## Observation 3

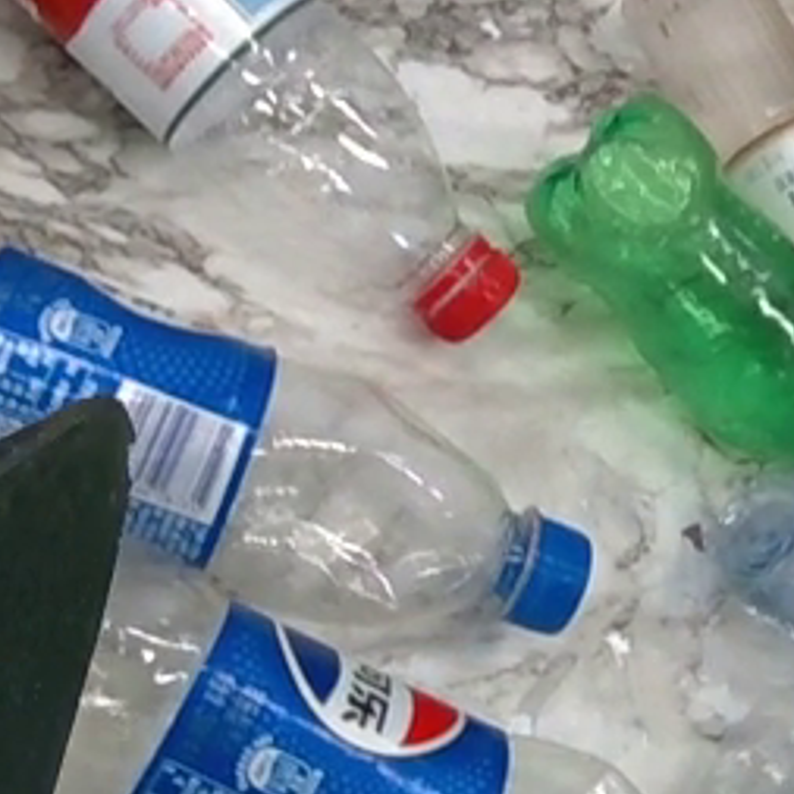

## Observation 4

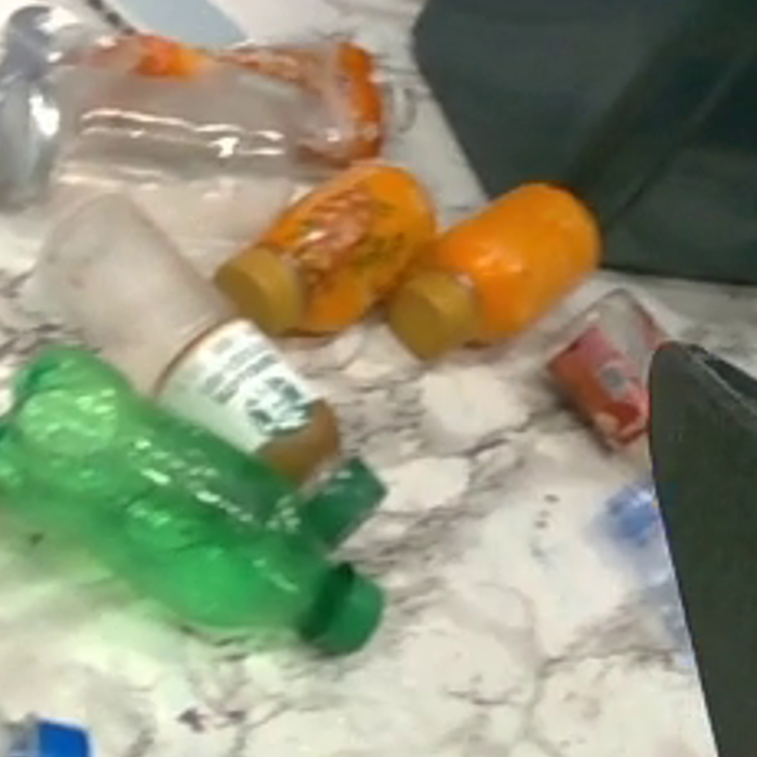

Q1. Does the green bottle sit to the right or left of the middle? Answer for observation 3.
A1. Right

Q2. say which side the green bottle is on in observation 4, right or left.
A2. Left

